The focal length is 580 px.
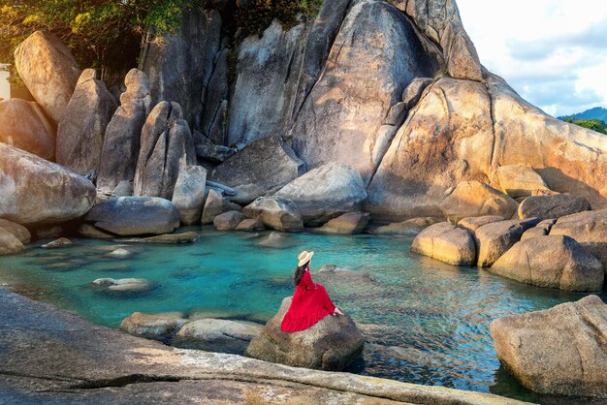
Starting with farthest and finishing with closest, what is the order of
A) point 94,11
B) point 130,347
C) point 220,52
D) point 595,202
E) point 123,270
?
point 220,52, point 94,11, point 595,202, point 123,270, point 130,347

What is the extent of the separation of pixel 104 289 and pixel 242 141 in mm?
17698

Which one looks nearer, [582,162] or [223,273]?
[223,273]

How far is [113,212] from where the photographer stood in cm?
1898

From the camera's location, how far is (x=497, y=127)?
22.6 meters

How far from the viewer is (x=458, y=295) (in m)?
12.4

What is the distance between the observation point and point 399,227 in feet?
65.7

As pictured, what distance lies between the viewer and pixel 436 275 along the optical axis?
14023 millimetres

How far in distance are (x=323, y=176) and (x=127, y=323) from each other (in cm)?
1305

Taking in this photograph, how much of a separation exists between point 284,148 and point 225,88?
7.02m

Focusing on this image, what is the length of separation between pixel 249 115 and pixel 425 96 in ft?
30.9

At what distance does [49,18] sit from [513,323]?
76.8 ft

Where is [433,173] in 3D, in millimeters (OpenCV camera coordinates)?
(5243, -1150, 23172)

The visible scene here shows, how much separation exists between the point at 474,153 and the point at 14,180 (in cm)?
1645

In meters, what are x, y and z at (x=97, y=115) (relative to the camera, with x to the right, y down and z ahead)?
(-8.71, -3.67, 24.36)

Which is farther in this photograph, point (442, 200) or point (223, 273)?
point (442, 200)

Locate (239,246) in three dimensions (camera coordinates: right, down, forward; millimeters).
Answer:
(-1972, 1349, 17625)

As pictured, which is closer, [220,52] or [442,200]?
[442,200]

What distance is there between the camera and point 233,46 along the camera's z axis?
30812mm

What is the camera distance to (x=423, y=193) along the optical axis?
22766mm

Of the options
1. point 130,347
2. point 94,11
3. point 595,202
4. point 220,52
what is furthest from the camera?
point 220,52

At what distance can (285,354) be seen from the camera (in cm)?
817

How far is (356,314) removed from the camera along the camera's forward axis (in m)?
10.9
